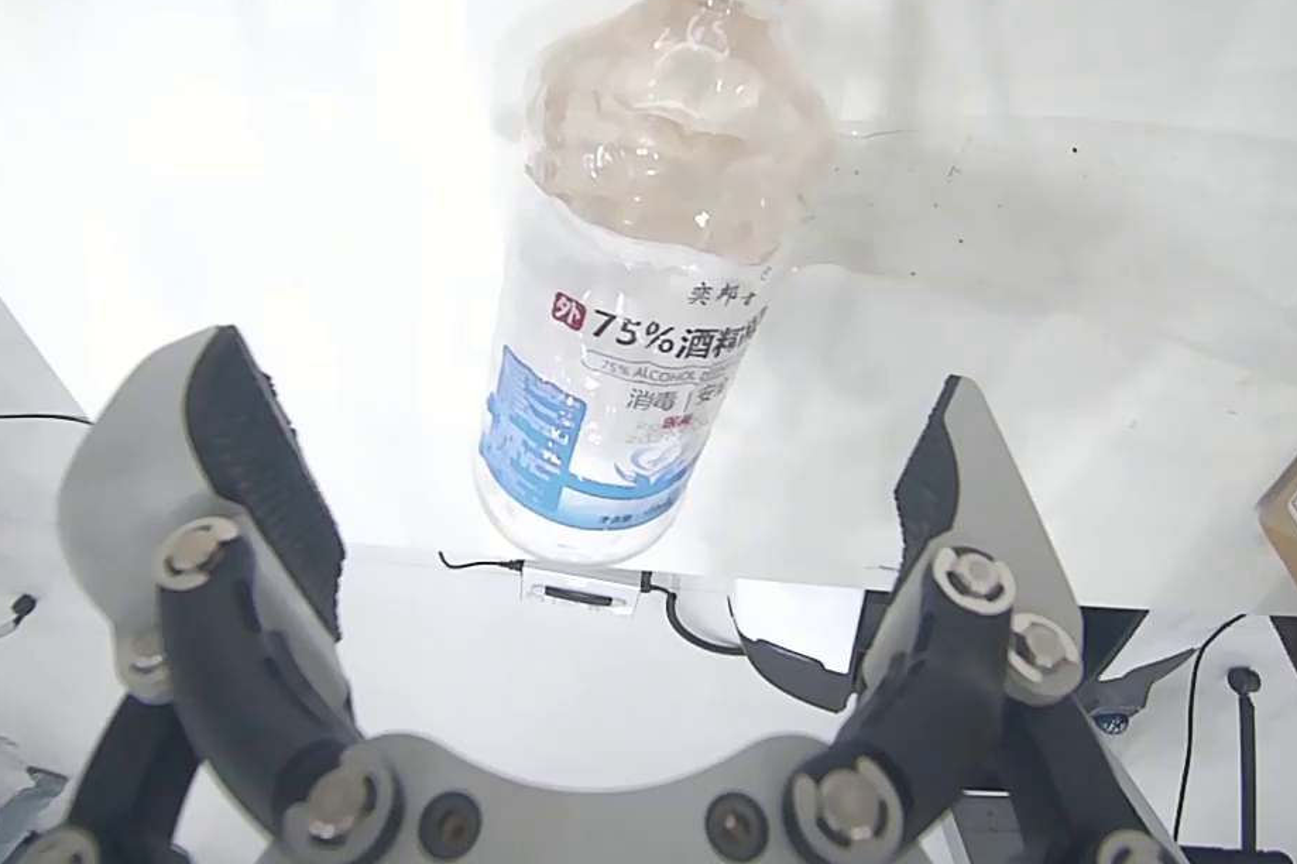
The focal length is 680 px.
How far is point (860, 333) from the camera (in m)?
0.208
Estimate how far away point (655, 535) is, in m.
0.193
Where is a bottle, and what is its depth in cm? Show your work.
Pixel: (678, 134)
Edge pixels: (525, 166), (800, 223)
Size in the image = sqrt((800 - 525)^2 + (223 - 166)^2) = 281 px
Actual size ≈ 5.7 cm
Distance from the camera = focal length * actual size / size in the image = 680 * 5.7 / 281 = 13.8 cm
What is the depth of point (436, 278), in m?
0.215
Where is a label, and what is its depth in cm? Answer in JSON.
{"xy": [621, 342], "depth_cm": 14.1}
